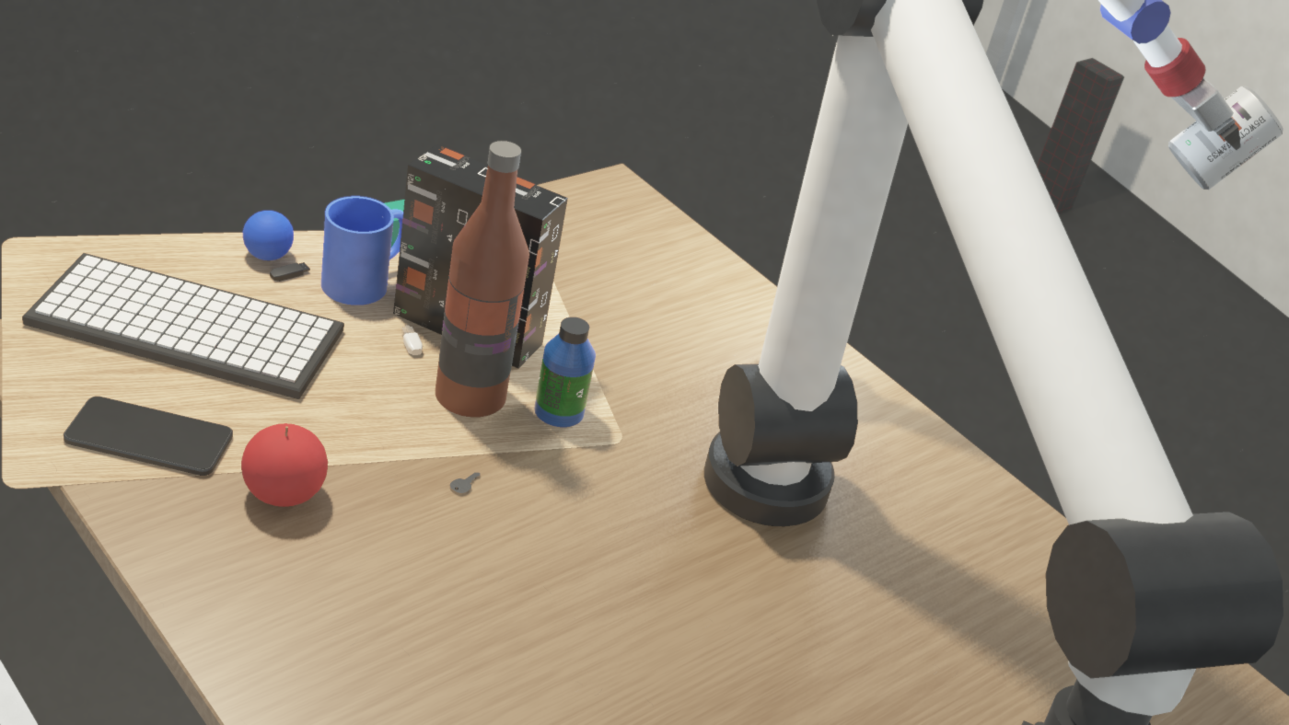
Q: Tell me the distance between the can at (1215,151) and point (256,359).
a: 179 centimeters b: 111 centimeters c: 458 centimeters d: 286 centimeters
A: b
Q: What depth does the camera see the mug at (358,249) at?
a: 306 centimeters b: 170 centimeters
A: b
Q: How far off is the can at (1215,151) from whoever took this picture?
a: 717 centimeters b: 361 centimeters c: 91 centimeters d: 182 centimeters
A: d
Q: What's the additional depth of point (28,607) compared with the bottle at (484,296)?
a: 92 centimeters b: 27 centimeters c: 50 centimeters d: 15 centimeters
A: a
